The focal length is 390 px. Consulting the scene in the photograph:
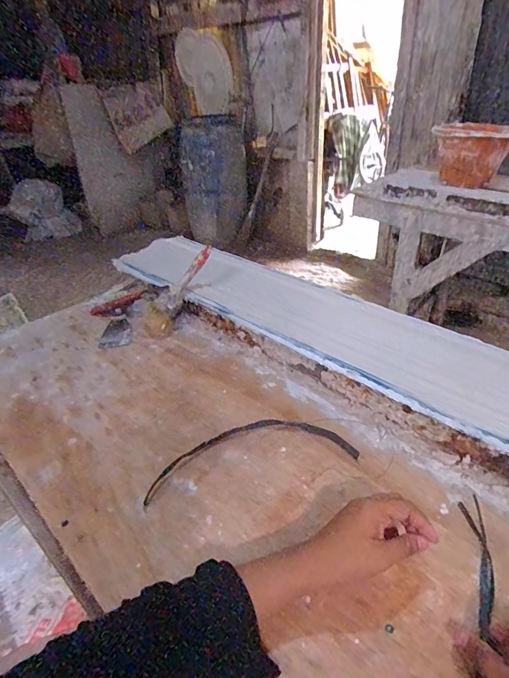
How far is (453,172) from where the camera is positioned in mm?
1232

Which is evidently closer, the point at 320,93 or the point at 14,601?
the point at 14,601

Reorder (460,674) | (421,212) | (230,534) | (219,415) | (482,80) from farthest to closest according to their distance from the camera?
(482,80) → (421,212) → (219,415) → (230,534) → (460,674)

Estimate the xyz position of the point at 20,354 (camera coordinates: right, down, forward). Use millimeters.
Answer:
(-431, 28, 710)

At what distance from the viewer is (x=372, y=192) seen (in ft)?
4.638

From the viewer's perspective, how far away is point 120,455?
0.517 metres

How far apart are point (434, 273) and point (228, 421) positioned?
3.685 ft

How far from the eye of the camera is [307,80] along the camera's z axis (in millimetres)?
2416

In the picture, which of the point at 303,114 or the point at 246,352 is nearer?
the point at 246,352

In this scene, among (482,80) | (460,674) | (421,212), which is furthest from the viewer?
(482,80)

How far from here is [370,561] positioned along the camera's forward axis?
35.2 centimetres

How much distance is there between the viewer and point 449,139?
1.189 metres

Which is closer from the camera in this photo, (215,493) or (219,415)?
(215,493)

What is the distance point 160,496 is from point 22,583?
3.346ft

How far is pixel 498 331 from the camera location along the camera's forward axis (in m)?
2.114

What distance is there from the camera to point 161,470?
49.1cm

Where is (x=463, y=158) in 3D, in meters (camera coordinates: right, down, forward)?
(0.643, -0.554, 1.184)

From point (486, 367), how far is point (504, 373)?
0.97 inches

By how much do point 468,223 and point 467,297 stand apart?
1.120m

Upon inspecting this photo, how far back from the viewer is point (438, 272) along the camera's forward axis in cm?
137.3

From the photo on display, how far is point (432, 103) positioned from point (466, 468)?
6.599 feet

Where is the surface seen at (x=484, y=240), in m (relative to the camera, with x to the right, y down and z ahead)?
(0.735, -0.315, 1.234)

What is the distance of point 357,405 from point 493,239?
97.0 cm
